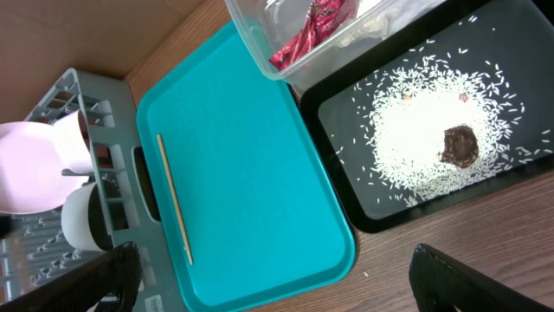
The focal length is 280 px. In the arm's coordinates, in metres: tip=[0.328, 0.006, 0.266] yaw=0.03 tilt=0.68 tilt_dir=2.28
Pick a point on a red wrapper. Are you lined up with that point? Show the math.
Red wrapper: at (320, 31)
Spot straight below the gripper: (378, 201)
Offset right in the image ≈ -0.051 m
Offset up in the image ≈ 0.196 m
Image right, in the arm's axes = (cos(yaw), sin(yaw)) = (cos(0.03), sin(0.03)) = (1.000, 0.030)
Image up, in the arm's axes = (-sin(yaw), cos(yaw)) = (-0.030, 1.000)
Move = offset right * image right + offset up * image up = -0.051 * (1.000, 0.030) + 0.196 * (-0.030, 1.000) = (-0.057, 0.194) m
Target = tip + move = (0.328, 0.006) + (-0.057, 0.194) = (0.271, 0.200) m
Length of the move = sqrt((-0.057)^2 + 0.194^2) = 0.202 m
Lined up (within 0.02 m)? 0.202 >= 0.02, so no
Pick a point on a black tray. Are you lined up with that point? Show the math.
Black tray: at (370, 219)
Spot straight below the gripper: (378, 201)
Offset right in the image ≈ -0.011 m
Offset up in the image ≈ -0.022 m
Image right, in the arm's axes = (cos(yaw), sin(yaw)) = (cos(0.03), sin(0.03)) = (1.000, 0.030)
Image up, in the arm's axes = (-sin(yaw), cos(yaw)) = (-0.030, 1.000)
Move = offset right * image right + offset up * image up = -0.011 * (1.000, 0.030) + (-0.022) * (-0.030, 1.000) = (-0.010, -0.022) m
Target = tip + move = (0.328, 0.006) + (-0.010, -0.022) = (0.318, -0.016) m
Length of the move = sqrt((-0.010)^2 + (-0.022)^2) = 0.024 m
Lined up (within 0.02 m)? 0.024 >= 0.02, so no
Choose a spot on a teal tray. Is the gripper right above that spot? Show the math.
Teal tray: at (270, 234)
Spot straight below the gripper: (378, 201)
Offset right in the image ≈ -0.149 m
Offset up in the image ≈ -0.053 m
Image right, in the arm's axes = (cos(yaw), sin(yaw)) = (cos(0.03), sin(0.03)) = (1.000, 0.030)
Image up, in the arm's axes = (-sin(yaw), cos(yaw)) = (-0.030, 1.000)
Move = offset right * image right + offset up * image up = -0.149 * (1.000, 0.030) + (-0.053) * (-0.030, 1.000) = (-0.147, -0.057) m
Target = tip + move = (0.328, 0.006) + (-0.147, -0.057) = (0.181, -0.051) m
Length of the move = sqrt((-0.147)^2 + (-0.057)^2) = 0.158 m
Lined up (within 0.02 m)? 0.158 >= 0.02, so no
